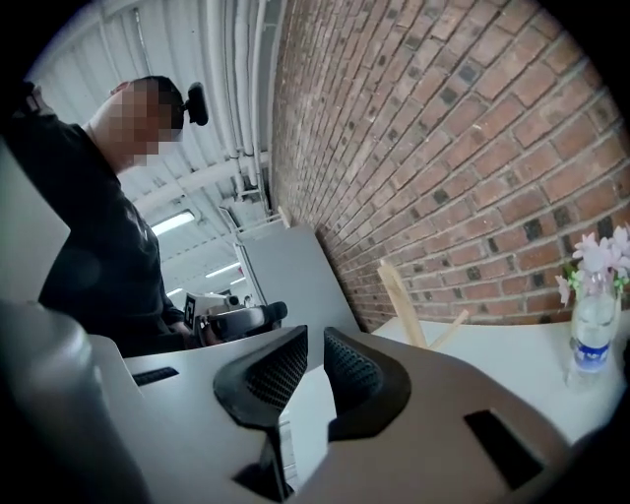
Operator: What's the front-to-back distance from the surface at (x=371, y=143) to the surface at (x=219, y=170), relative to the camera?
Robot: About 1.10 metres further away.
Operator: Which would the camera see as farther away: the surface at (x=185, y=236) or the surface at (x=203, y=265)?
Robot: The surface at (x=203, y=265) is the more distant one.
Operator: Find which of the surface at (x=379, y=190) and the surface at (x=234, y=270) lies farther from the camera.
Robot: the surface at (x=234, y=270)
